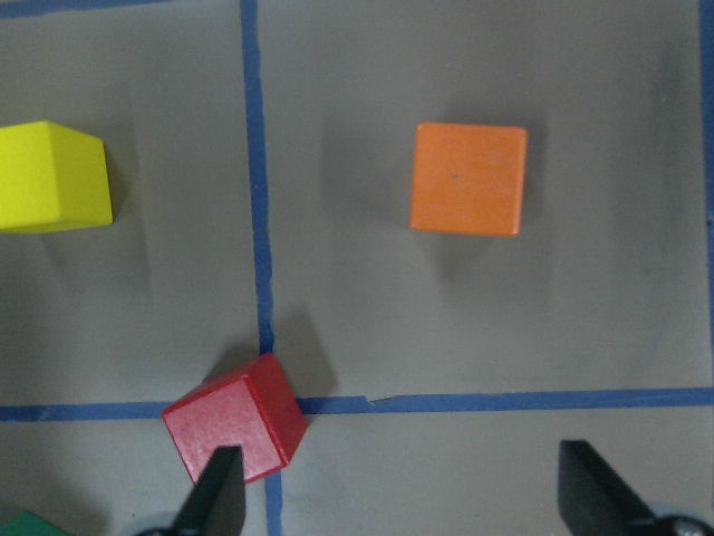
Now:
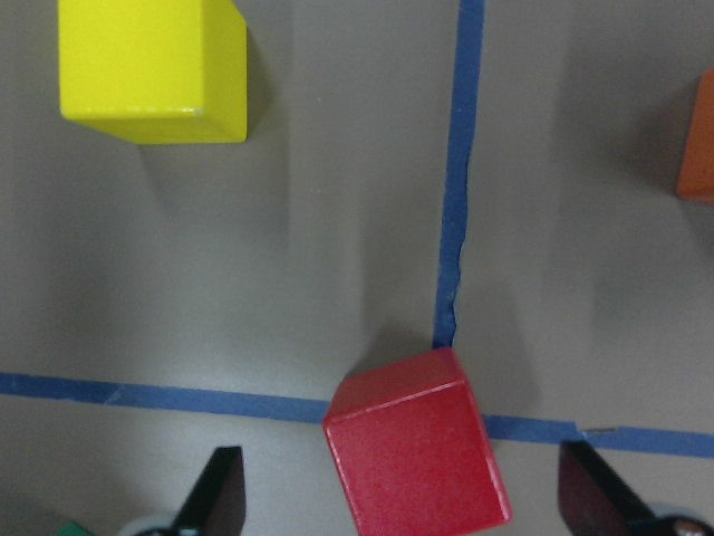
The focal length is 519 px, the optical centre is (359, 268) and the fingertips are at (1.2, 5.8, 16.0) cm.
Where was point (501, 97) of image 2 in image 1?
[283, 173]
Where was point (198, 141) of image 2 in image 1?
[78, 227]
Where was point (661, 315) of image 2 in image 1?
[411, 314]
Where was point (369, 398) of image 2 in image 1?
[196, 392]
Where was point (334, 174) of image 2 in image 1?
[176, 239]
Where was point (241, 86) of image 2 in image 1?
[102, 187]
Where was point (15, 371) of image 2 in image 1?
out of view
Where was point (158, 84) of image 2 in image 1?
[30, 203]
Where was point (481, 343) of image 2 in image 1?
[293, 347]
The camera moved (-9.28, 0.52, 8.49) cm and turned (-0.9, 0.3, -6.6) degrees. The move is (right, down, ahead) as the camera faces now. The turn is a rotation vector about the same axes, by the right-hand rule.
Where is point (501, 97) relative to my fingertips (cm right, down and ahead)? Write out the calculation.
In image 1: (283, 173)
Lens distortion: small
Corrected for the turn = (283, 173) rotated by (0.9, -0.3, 6.6) degrees = (292, 156)
Shift in x = 292 − 501 = -209 px
Pixels from centre = 292 − 359 = -67 px
Depth = (focal length × move right − pixels from centre × move ahead) ÷ shift = (519 × (-9.28) − (-67) × 8.49) ÷ (-209) = (-4816.32 − (-568.83)) ÷ (-209) = -4247.49 ÷ (-209) = 20.3 cm
Right of the camera = (x − centre x) × depth ÷ focal length = (501 − 359) × 20.3 ÷ 519 = 5.6 cm
Down from the camera = (y − centre y) × depth ÷ focal length = (97 − 268) × 20.3 ÷ 519 = -6.7 cm
Offset = (right, down, depth) − fingertips = (5.6, -6.7, 20.3) − (1.2, 5.8, 16.0) = (4.4, -12.5, 4.3) cm
Between the fingers? no
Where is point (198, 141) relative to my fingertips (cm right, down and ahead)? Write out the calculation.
In image 1: (78, 227)
Lens distortion: small
Corrected for the turn = (78, 227) rotated by (0.9, -0.3, 6.6) degrees = (81, 186)
Shift in x = 81 − 198 = -117 px
Pixels from centre = 81 − 359 = -278 px
Depth = (focal length × move right − pixels from centre × move ahead) ÷ shift = (519 × (-9.28) − (-278) × 8.49) ÷ (-117) = (-4816.32 − (-2360.22)) ÷ (-117) = -2456.1 ÷ (-117) = 21.0 cm
Right of the camera = (x − centre x) × depth ÷ focal length = (198 − 359) × 21.0 ÷ 519 = -6.5 cm
Down from the camera = (y − centre y) × depth ÷ focal length = (141 − 268) × 21.0 ÷ 519 = -5.1 cm
Offset = (right, down, depth) − fingertips = (-6.5, -5.1, 21.0) − (1.2, 5.8, 16.0) = (-7.7, -10.9, 5.0) cm
Between the fingers? no
